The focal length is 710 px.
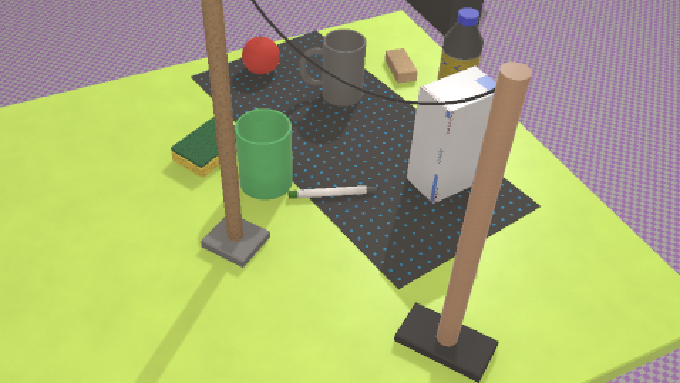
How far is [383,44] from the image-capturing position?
1279mm

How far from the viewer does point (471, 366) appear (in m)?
0.791

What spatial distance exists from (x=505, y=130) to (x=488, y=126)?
0.051 feet

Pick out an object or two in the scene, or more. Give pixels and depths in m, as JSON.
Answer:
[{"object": "box", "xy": [400, 66], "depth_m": 1.197}, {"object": "mug", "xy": [340, 66], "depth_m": 1.093}, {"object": "marker", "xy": [330, 191], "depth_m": 0.989}, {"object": "sponge", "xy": [198, 150], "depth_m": 1.019}]

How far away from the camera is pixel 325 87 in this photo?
3.741ft

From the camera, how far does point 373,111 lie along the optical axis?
1.138 meters

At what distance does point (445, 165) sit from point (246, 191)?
276mm

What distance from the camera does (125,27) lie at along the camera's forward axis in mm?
2776

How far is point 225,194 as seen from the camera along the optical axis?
33.62 inches

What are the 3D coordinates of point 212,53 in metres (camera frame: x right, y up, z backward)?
(-0.128, 0.139, -0.714)

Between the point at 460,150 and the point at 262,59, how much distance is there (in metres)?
0.391

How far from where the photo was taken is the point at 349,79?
1.111 m

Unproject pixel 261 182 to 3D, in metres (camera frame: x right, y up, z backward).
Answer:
(-0.108, 0.012, -0.964)

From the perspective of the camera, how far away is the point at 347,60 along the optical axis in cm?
108.6

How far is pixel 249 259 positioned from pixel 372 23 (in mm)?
608
